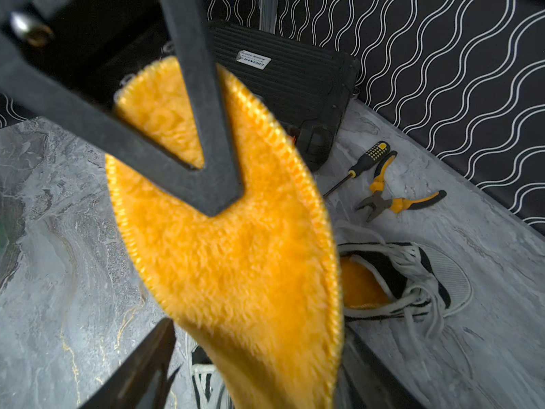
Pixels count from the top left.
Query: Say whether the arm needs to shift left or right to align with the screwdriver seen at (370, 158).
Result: right
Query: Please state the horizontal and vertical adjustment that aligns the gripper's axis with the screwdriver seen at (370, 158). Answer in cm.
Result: right 20.5, down 3.1
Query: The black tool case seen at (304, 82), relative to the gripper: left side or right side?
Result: right
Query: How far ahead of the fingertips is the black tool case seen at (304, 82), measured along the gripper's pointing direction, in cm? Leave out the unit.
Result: 41.1
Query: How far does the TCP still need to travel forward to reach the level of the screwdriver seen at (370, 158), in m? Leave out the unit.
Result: 0.332
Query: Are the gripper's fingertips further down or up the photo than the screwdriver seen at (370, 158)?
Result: Down.
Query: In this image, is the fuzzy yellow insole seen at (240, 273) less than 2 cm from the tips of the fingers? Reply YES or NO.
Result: NO.
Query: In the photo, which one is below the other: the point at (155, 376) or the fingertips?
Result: The point at (155, 376).
